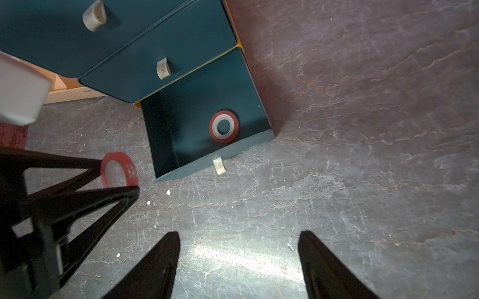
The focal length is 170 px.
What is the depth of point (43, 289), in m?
0.109
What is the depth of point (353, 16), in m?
0.254
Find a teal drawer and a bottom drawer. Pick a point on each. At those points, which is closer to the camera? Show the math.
Teal drawer: pixel (193, 36), depth ≈ 19.0 cm
Bottom drawer: pixel (180, 109), depth ≈ 32.4 cm
Compare the depths: 19.0 < 32.4
Closer: teal drawer
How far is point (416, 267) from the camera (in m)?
0.197
